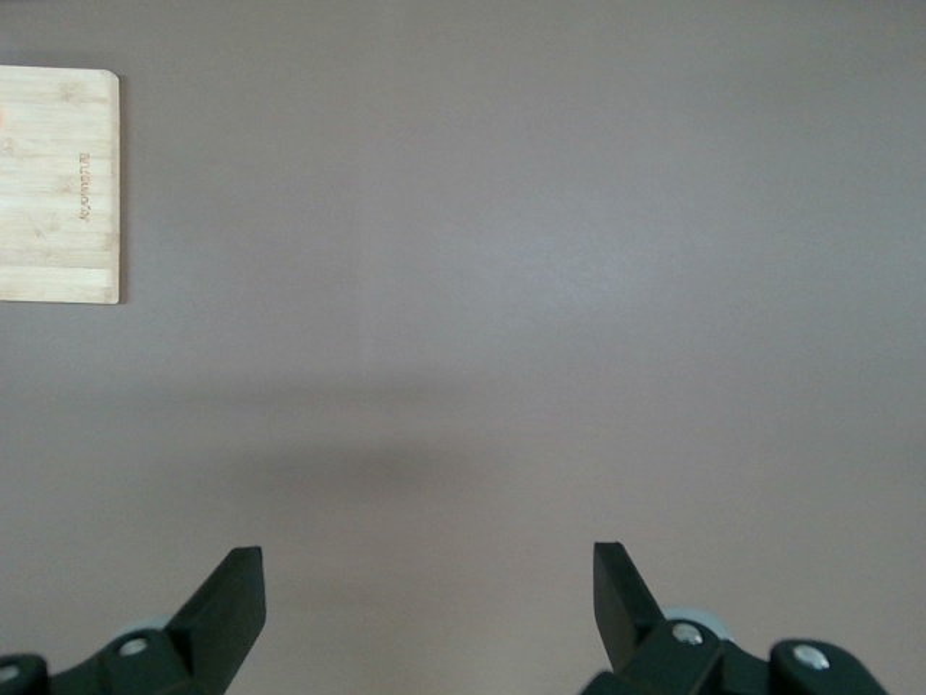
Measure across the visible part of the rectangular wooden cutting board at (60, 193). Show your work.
Physical size ≈ 24.0 cm
Edge pixels: (60, 68), (60, 301)
Size in pixels = 301 − 68 = 233 px
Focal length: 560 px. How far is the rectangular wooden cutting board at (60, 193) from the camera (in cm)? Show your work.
Depth = focal length × physical size / size in pixels = 560 × 24.0 / 233 = 57.7 cm
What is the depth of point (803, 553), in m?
0.604
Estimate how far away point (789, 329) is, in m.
0.590
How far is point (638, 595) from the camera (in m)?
0.117
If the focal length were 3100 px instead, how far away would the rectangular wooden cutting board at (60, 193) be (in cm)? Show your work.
Depth = focal length × physical size / size in pixels = 3100 × 24.0 / 233 = 319.3 cm
